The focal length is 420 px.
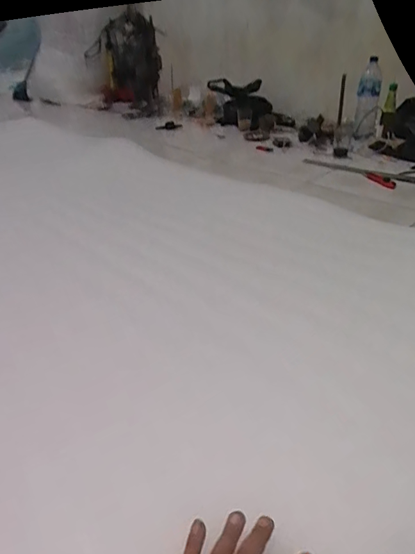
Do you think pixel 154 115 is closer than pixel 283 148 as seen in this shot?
No

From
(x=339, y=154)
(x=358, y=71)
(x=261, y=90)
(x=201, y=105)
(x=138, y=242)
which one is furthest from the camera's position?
(x=201, y=105)

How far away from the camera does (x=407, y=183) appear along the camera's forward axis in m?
1.280

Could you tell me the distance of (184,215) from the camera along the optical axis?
4.213 ft

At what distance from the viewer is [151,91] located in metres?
2.404

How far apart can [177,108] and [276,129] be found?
3.194ft

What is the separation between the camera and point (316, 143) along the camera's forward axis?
1657 mm

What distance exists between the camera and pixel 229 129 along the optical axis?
200.2 cm

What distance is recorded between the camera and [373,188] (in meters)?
1.306

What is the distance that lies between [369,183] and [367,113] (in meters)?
0.485

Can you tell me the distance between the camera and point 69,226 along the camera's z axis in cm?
123.4

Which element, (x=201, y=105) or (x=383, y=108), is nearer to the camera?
(x=383, y=108)

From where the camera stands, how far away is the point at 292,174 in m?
1.681

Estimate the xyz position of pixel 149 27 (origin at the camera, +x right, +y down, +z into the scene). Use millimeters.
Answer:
(-301, -1294, 2195)

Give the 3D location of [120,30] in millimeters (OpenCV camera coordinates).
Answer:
(-471, -1328, 2275)

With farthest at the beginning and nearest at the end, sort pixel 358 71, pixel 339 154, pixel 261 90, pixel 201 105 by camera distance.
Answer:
pixel 201 105, pixel 261 90, pixel 358 71, pixel 339 154

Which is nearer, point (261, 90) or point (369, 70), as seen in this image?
point (369, 70)

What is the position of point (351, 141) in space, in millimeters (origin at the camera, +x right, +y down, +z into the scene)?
(546, -512, 1595)

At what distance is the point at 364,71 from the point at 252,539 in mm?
1728

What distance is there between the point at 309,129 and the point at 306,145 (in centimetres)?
5.9

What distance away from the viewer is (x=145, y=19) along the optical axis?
2209 millimetres

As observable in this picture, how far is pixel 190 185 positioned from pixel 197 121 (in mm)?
1035

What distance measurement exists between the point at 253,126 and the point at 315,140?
38.4 centimetres
